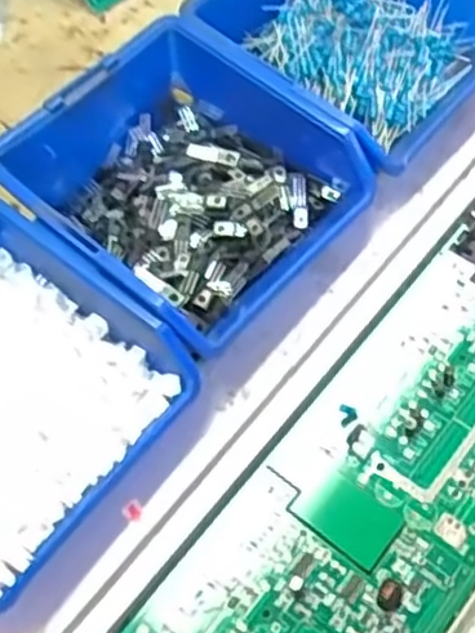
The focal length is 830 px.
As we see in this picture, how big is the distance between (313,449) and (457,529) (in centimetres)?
6.6

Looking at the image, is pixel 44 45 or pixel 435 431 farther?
pixel 44 45

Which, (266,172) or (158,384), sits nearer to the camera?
(158,384)

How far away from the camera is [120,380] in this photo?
0.342m

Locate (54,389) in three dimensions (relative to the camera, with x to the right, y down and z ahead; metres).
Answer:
(-0.072, 0.029, 0.340)

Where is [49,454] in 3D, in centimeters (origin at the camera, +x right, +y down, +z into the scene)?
(-7.2, 5.3, 32.8)

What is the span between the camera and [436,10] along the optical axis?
0.412 meters

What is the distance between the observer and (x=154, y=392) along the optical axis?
335 millimetres

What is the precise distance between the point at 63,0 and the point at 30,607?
0.337 meters

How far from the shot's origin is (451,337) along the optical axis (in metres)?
0.361

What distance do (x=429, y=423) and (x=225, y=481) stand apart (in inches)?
3.46

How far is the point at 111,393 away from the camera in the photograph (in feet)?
1.116

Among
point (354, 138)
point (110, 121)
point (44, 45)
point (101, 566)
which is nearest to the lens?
point (101, 566)

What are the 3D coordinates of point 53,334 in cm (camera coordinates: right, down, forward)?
(-7.5, 0.7, 34.8)

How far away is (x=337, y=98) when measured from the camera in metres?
0.400

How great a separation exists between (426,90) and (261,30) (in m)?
0.093

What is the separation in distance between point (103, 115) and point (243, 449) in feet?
0.572

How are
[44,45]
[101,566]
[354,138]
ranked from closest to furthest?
[101,566]
[354,138]
[44,45]

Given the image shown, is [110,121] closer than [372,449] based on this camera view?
No

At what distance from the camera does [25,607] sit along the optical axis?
1.041 feet

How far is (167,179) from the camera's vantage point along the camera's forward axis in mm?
392

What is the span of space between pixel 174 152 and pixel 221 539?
0.600ft

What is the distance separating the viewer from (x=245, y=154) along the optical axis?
1.282 feet
